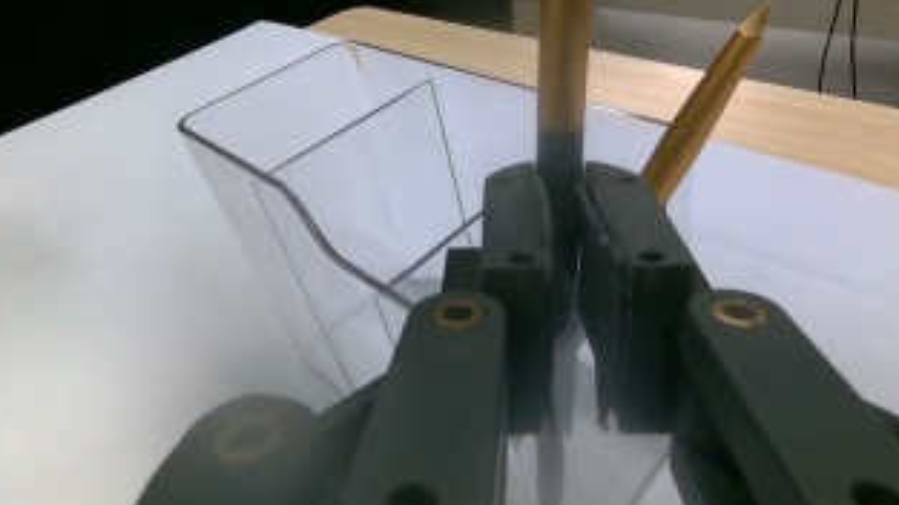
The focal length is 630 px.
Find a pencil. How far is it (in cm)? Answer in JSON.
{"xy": [693, 124], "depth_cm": 10.0}
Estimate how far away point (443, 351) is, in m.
0.062
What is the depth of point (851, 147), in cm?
31.4
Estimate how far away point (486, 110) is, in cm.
17.2
